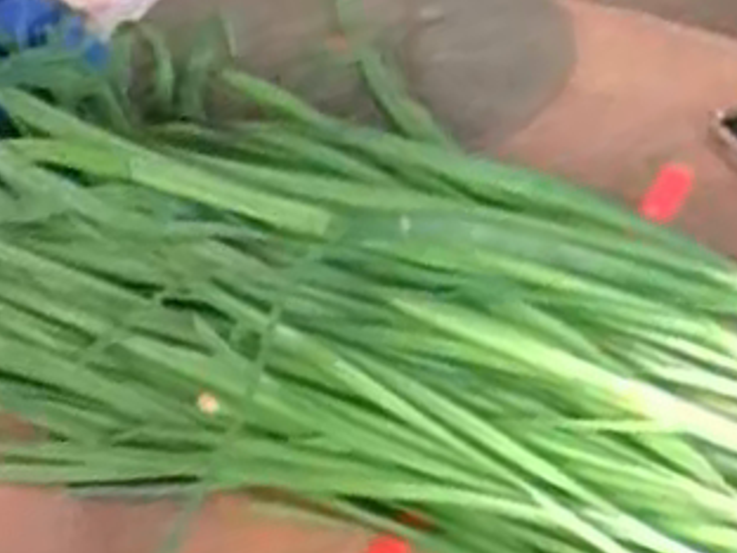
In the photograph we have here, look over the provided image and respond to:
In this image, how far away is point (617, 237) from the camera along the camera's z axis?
0.539m

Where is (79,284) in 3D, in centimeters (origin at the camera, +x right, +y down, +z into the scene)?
(-10.8, 0.3, 56.7)

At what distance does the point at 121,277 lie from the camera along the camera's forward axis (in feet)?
1.852

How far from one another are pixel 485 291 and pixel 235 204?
0.334ft

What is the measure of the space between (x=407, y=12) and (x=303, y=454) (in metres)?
0.336

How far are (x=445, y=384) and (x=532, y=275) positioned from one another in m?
0.049

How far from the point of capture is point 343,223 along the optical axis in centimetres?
54.3

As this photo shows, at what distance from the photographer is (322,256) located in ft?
1.746

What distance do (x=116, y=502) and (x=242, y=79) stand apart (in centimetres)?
22.7

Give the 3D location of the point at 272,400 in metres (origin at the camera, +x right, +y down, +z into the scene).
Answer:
(-0.032, 0.041, 0.512)

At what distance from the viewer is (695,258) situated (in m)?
0.536

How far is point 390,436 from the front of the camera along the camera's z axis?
50.8 centimetres

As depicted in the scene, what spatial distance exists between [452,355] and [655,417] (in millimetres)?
68

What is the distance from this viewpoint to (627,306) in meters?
0.524

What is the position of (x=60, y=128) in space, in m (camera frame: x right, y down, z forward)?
(-0.119, -0.057, 0.584)

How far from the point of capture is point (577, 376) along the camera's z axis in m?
0.508

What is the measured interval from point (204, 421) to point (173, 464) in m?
0.018

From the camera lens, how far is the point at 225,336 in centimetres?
53.6
